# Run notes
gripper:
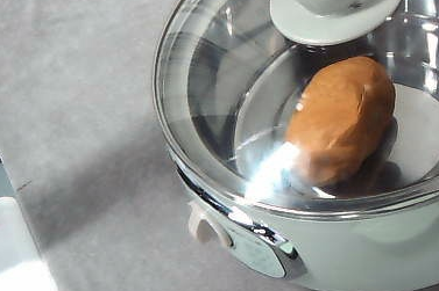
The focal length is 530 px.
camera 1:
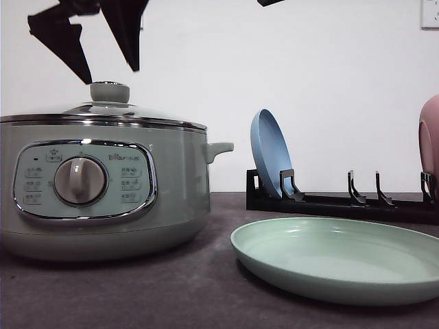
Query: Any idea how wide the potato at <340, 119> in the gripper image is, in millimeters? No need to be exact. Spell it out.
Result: Sixty-four millimetres
